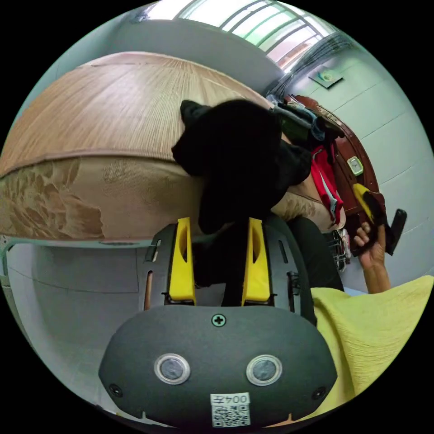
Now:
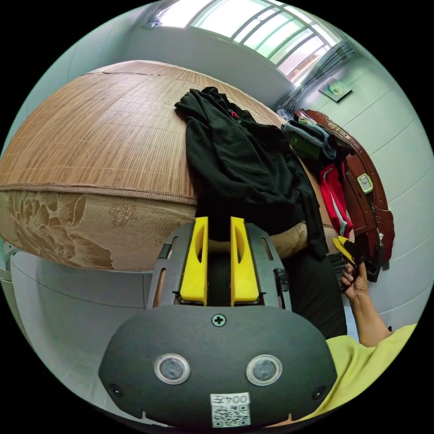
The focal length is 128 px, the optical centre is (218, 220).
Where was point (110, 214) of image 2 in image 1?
[103, 172]
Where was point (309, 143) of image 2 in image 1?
[297, 124]
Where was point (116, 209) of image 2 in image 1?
[108, 167]
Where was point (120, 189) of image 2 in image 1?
[113, 149]
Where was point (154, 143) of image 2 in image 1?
[144, 116]
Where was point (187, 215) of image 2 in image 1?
[175, 171]
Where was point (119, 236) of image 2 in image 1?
[109, 193]
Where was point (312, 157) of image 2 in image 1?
[301, 138]
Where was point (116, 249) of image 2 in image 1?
[106, 209]
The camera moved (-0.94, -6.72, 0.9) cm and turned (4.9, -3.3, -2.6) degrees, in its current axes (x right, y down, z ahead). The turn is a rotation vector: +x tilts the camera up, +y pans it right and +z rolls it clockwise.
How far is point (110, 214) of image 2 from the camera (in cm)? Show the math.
In image 1: (103, 172)
Lens distortion: too large to triangulate
Depth by eye ~ 16.4 cm
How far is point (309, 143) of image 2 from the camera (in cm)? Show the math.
In image 1: (297, 124)
Lens distortion: too large to triangulate
Depth by eye ~ 77.7 cm
